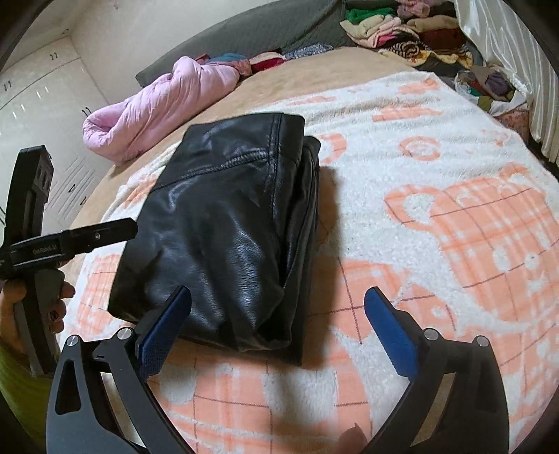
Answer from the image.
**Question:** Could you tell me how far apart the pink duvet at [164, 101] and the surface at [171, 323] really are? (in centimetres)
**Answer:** 104.0 centimetres

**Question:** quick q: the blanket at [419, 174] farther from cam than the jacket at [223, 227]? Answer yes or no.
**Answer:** yes

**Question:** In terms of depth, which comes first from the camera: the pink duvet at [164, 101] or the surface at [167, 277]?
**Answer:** the surface at [167, 277]

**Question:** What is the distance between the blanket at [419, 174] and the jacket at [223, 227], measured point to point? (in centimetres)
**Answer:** 22.8 centimetres

